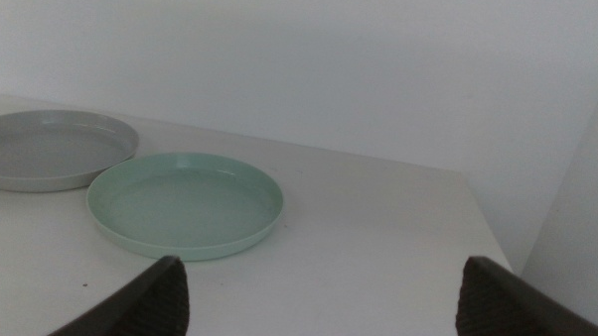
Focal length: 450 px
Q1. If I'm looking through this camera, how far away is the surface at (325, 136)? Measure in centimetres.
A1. Approximately 63.7 centimetres.

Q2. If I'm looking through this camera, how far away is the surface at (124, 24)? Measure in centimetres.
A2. Approximately 60.1 centimetres.

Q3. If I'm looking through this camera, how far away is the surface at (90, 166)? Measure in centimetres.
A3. Approximately 50.2 centimetres.

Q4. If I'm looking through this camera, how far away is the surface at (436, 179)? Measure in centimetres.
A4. Approximately 60.5 centimetres.

